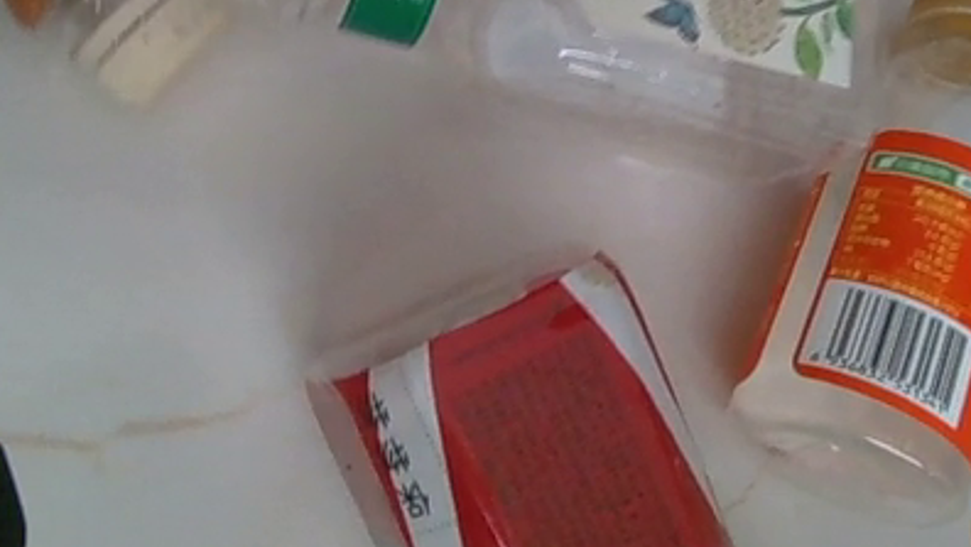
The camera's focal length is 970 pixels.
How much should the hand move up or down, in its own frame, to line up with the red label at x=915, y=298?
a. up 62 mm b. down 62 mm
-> b
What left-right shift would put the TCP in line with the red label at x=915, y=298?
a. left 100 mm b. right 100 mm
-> b
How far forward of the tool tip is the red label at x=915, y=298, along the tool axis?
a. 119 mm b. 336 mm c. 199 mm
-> a
